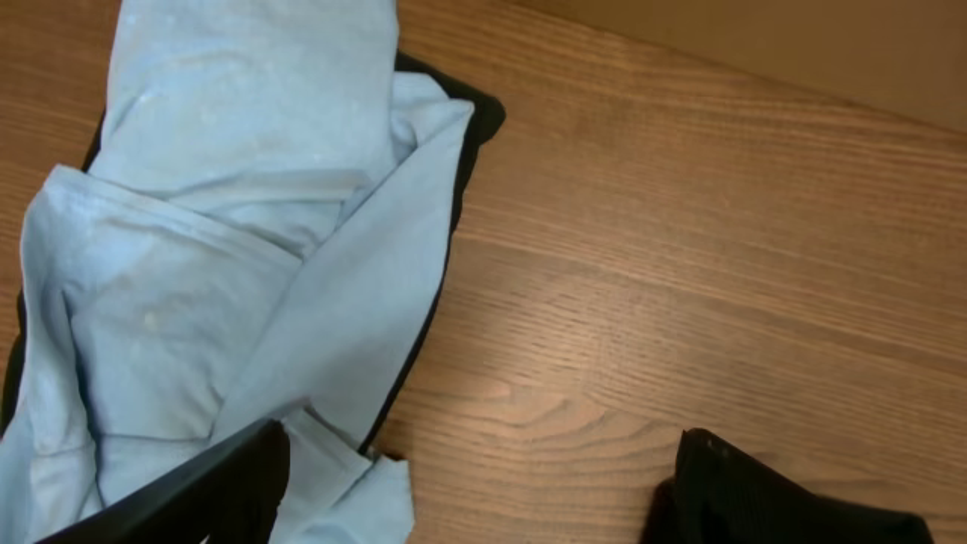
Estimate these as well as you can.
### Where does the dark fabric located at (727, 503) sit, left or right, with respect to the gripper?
right

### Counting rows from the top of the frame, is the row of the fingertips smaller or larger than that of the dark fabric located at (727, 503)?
smaller

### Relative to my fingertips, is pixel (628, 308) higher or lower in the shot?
higher

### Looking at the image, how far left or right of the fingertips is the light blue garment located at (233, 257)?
0.145 m left

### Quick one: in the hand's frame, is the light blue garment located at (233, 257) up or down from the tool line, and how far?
0.044 m down

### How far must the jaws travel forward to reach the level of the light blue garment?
about 0.186 m

